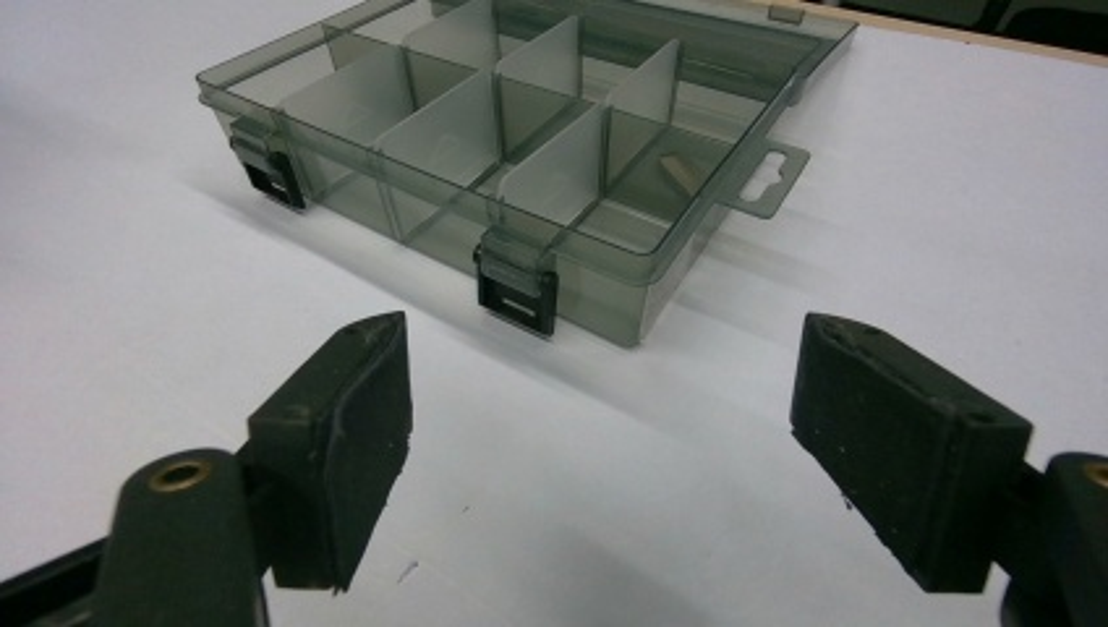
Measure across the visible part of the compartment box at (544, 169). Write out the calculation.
Real size: about 20.1 cm
Edge pixels: (238, 158), (794, 178)
Size in pixels = sqrt((794 - 238)^2 + (178 - 158)^2) = 556 px
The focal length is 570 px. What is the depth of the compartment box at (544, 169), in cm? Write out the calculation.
Distance from the camera = focal length * real size / size in pixels = 570 * 20.1 / 556 = 20.6 cm
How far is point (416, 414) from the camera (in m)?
0.164
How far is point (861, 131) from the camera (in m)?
0.263
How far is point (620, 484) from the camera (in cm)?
14.9
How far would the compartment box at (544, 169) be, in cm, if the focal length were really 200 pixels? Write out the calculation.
Distance from the camera = focal length * real size / size in pixels = 200 * 20.1 / 556 = 7.2 cm
